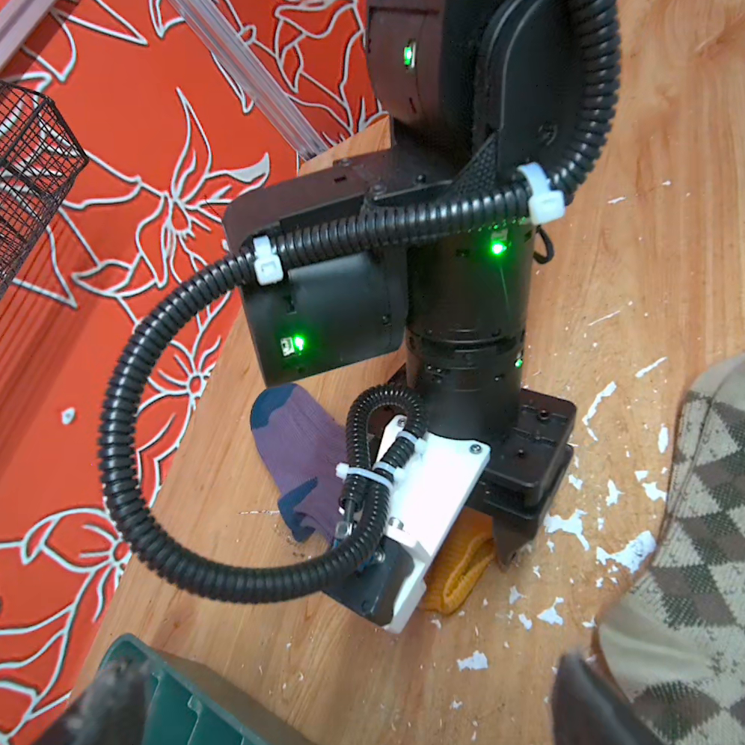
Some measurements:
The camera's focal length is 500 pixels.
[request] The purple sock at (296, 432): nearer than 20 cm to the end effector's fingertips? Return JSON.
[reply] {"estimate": false}
